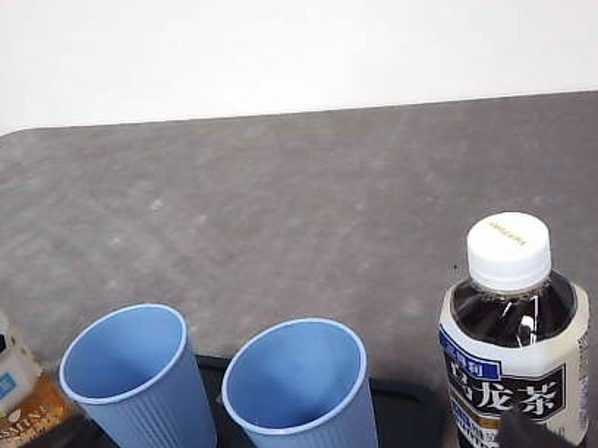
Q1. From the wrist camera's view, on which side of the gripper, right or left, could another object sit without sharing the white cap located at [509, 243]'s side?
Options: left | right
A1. left

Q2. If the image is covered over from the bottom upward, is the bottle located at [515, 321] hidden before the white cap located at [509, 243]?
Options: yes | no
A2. yes

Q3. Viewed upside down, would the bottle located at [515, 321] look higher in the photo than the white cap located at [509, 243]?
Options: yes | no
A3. yes

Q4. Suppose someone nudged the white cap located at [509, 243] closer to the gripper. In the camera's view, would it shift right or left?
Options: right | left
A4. left

